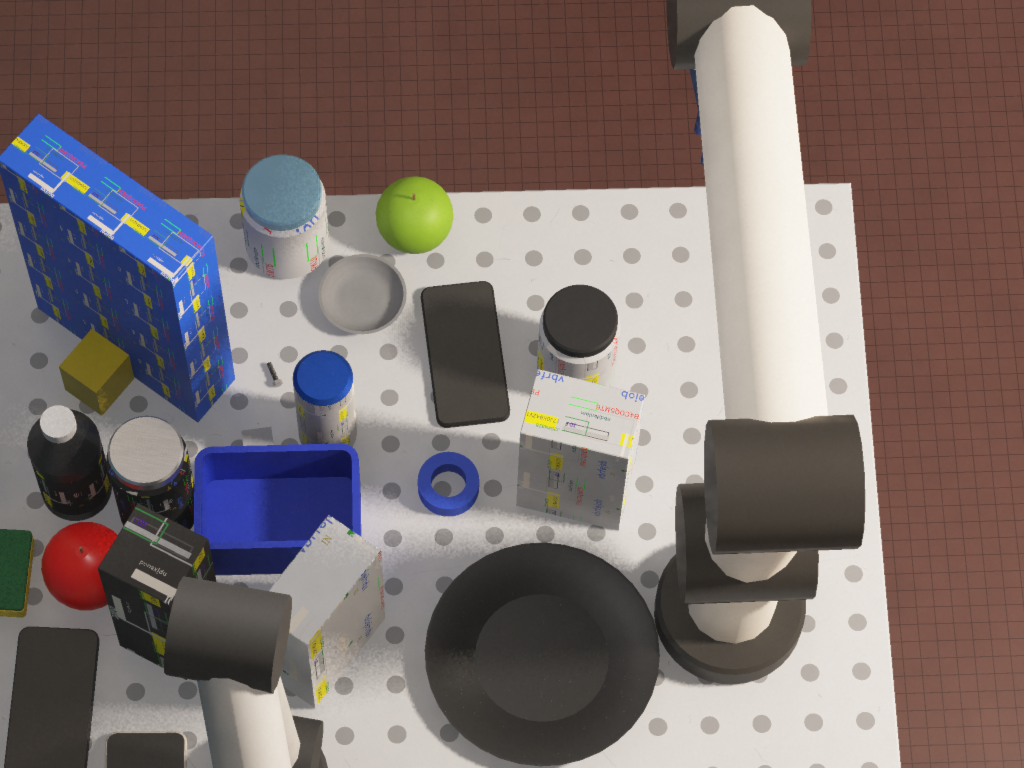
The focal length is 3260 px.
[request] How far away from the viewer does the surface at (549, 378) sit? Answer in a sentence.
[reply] The depth is 9.2 ft.
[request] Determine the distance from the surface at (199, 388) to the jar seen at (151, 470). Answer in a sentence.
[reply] I'd say 0.5 ft.
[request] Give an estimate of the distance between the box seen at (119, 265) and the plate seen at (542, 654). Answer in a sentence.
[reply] They're about 1.7 ft apart.
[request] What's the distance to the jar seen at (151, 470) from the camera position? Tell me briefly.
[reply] 9.2 ft or so.
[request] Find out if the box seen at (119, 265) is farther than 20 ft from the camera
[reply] no
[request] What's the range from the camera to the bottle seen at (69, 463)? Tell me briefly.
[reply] Estimated at 9.3 ft.
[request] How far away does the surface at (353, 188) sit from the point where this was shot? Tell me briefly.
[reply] Estimated at 12.5 ft.
